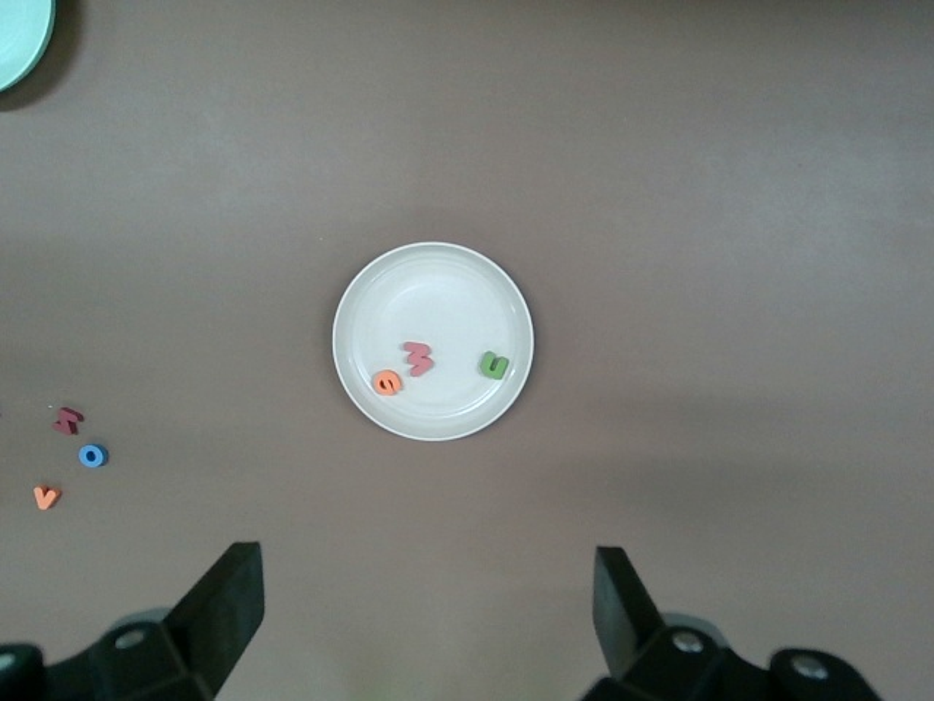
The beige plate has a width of 20.1 centimeters.
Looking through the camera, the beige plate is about 56.8 centimeters away.
